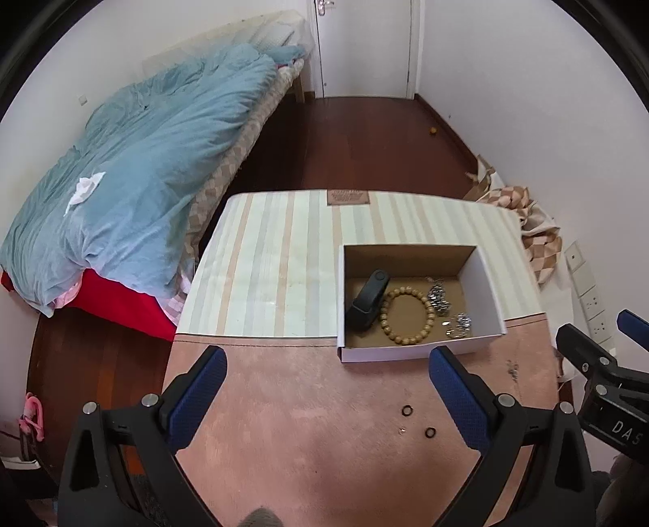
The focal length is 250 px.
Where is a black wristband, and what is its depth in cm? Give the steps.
Pixel: (366, 299)
Edge pixels: (354, 331), (383, 270)
Apparent size = sqrt((383 - 354)^2 + (331 - 270)^2) = 68 px
True size ≈ 7.9 cm
Depth = focal length * true size / apparent size = 250 * 7.9 / 68 = 29.0 cm
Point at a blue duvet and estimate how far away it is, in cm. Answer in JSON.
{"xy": [133, 170], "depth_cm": 31.0}
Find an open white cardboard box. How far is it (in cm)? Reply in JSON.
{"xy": [491, 299], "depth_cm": 24.0}
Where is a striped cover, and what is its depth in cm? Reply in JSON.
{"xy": [279, 260], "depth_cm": 36.6}
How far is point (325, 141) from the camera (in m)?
1.39
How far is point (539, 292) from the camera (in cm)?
30.3
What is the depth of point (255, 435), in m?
0.24
